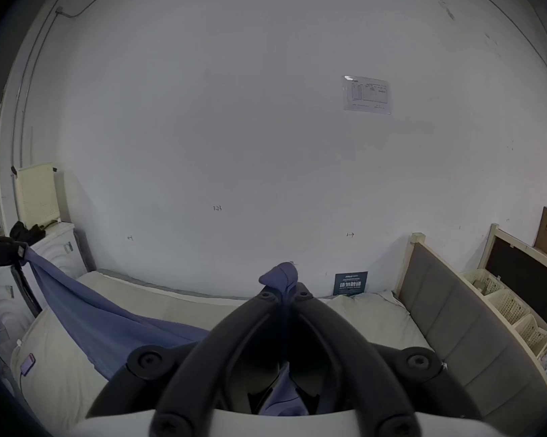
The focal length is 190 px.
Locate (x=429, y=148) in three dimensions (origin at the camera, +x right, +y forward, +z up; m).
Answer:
(0.757, 0.682, 0.333)

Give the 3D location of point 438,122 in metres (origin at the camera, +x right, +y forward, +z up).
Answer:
(0.825, 0.629, 0.471)

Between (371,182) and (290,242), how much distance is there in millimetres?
464

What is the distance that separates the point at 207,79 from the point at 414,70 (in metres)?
0.998

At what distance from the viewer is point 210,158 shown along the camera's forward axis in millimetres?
792

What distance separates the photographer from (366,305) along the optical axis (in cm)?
80.7

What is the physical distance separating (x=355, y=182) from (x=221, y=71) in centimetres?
78.2

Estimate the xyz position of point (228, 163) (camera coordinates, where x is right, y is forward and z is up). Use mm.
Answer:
(-200, 793, 237)

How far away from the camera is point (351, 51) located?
0.577m

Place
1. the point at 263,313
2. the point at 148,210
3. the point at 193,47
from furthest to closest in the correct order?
the point at 148,210
the point at 193,47
the point at 263,313

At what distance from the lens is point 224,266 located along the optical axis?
95.1 centimetres

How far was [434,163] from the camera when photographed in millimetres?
702

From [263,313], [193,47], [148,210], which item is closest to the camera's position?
[263,313]

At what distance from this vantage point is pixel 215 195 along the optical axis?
84.2cm

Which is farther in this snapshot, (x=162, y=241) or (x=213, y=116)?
(x=162, y=241)

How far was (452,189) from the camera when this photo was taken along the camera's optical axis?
0.728 m

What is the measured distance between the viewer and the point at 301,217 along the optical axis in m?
0.843

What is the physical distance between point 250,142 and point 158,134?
0.477 metres

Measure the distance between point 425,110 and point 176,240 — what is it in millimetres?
1429

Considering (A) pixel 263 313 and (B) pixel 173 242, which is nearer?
(A) pixel 263 313

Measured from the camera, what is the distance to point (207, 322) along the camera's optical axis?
75.1 cm

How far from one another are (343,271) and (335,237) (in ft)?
0.662

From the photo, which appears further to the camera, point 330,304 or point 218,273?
point 218,273
